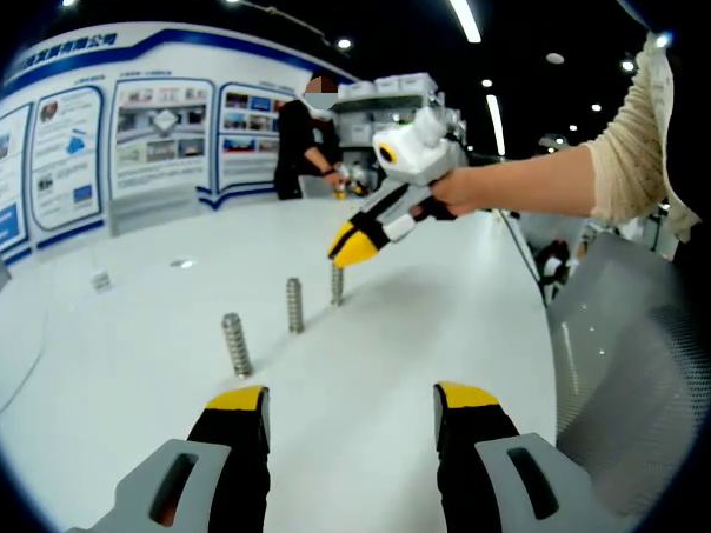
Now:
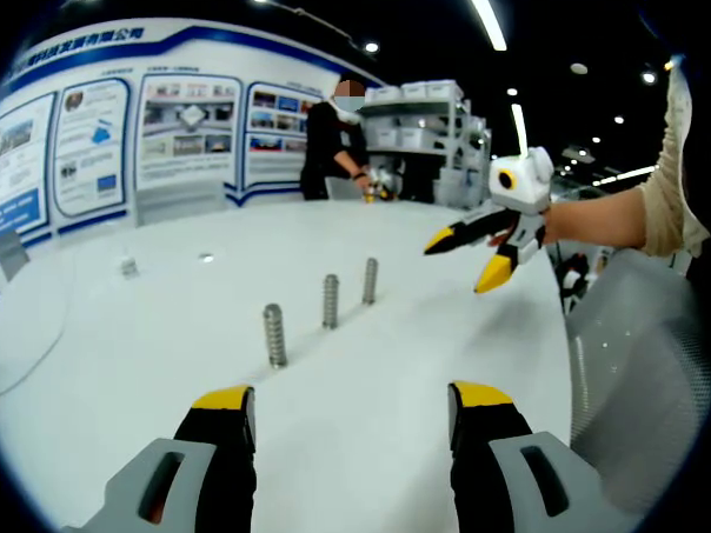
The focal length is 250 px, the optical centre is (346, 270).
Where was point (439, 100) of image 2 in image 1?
[412, 94]
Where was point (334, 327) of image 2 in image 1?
[301, 332]
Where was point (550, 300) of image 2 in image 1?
[528, 289]
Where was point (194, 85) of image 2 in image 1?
[166, 89]
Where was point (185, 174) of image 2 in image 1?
[159, 180]
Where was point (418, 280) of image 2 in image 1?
[390, 277]
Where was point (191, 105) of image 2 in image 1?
[163, 109]
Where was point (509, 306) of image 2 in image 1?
[485, 299]
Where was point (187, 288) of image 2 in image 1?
[158, 299]
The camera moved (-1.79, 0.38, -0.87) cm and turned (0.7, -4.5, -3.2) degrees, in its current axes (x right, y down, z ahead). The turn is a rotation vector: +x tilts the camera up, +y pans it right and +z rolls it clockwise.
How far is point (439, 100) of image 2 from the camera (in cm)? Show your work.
In image 1: (412, 94)
Lens distortion: too large to triangulate
Estimated depth ≈ 186.3 cm
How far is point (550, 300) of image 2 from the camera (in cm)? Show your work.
In image 1: (528, 289)
Lens distortion: too large to triangulate
Estimated depth ≈ 33.4 cm
